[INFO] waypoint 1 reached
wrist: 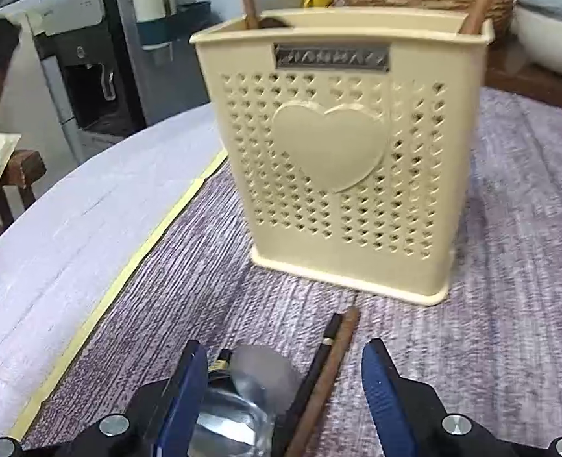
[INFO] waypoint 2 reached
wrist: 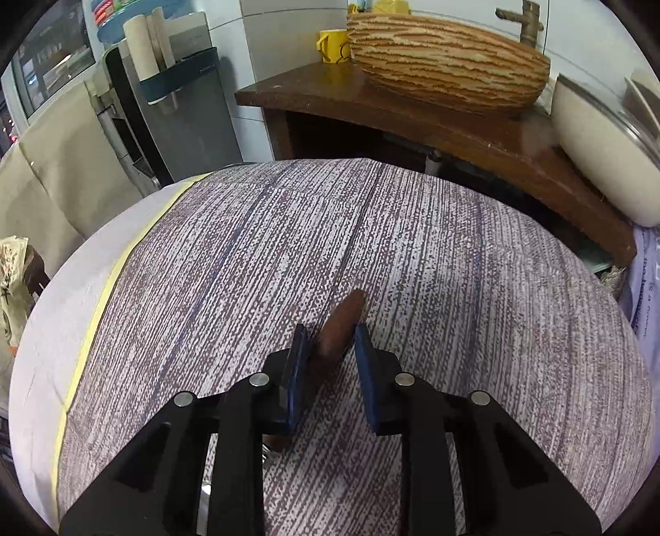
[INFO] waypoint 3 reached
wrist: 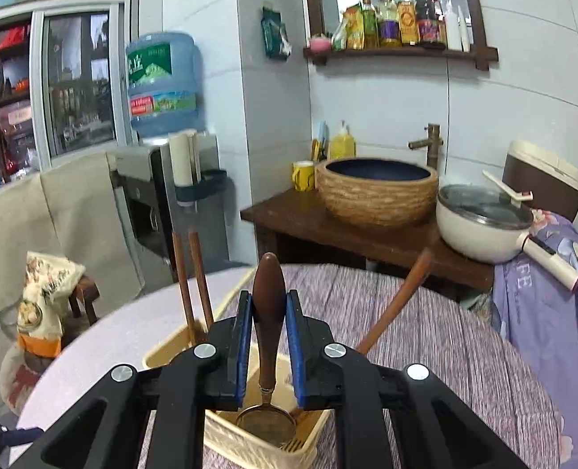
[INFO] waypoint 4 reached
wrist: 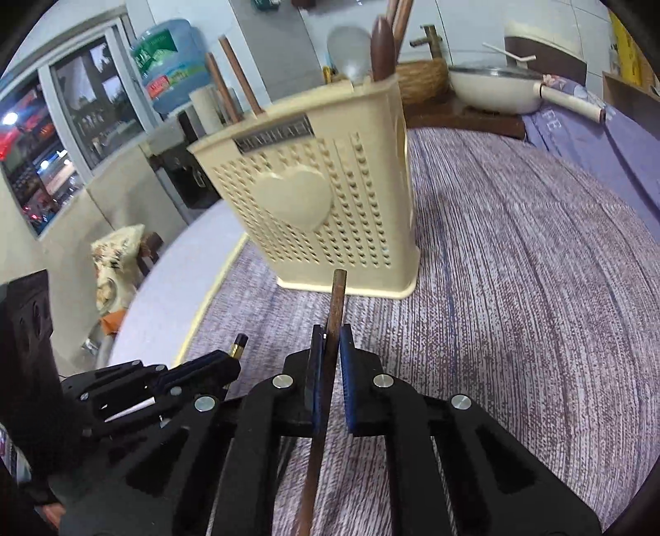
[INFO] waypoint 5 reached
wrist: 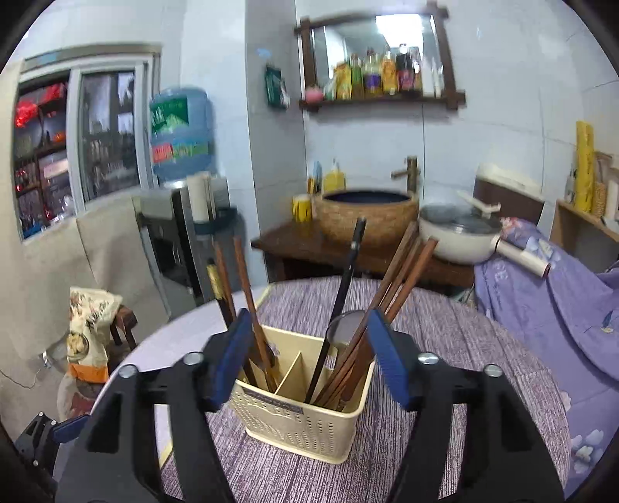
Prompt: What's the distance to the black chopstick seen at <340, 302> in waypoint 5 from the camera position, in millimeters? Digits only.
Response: 186

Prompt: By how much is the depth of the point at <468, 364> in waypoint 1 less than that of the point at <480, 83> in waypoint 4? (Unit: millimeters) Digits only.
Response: 212

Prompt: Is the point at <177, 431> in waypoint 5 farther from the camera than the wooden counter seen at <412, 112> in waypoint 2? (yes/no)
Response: No.

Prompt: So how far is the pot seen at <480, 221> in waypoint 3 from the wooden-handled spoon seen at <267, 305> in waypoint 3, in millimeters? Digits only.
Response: 575

